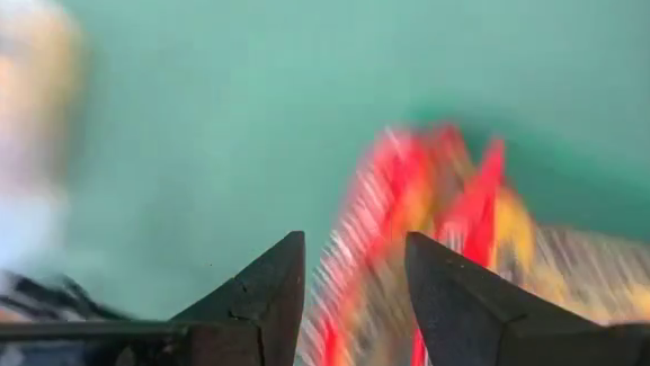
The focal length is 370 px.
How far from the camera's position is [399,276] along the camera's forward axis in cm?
20.0

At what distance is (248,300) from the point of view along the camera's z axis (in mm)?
65

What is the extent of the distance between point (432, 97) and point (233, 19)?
0.123 m

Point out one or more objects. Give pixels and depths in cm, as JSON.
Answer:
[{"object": "red-orange packet", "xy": [410, 204], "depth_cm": 20.1}]

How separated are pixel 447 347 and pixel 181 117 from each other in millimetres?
202

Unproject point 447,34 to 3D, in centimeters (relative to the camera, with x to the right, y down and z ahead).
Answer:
(6.7, -8.1, 19.9)

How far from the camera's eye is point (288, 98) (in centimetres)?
21.8

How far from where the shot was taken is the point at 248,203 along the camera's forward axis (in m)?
0.232

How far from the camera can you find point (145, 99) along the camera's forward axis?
226mm

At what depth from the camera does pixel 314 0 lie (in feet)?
0.669

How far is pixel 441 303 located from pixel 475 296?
0.047ft

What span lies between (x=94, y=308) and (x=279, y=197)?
0.158 metres

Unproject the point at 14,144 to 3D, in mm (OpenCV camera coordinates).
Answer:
(-189, -23, 218)

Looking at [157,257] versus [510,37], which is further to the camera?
[157,257]

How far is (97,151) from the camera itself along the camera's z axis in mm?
237

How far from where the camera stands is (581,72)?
0.197 m
